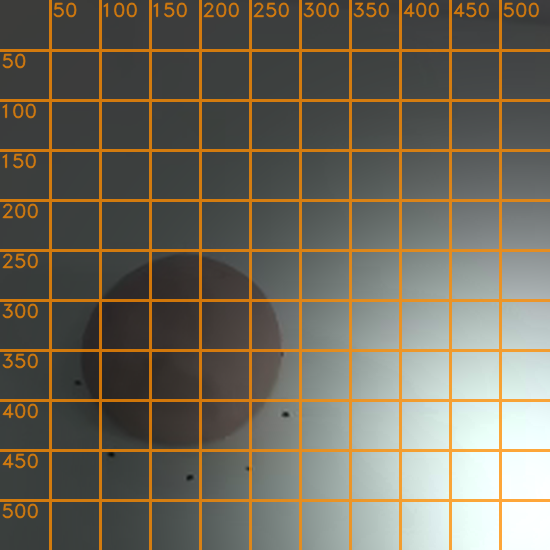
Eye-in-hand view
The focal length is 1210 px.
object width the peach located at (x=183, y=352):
7.4 cm
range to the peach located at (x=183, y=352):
43.4 cm
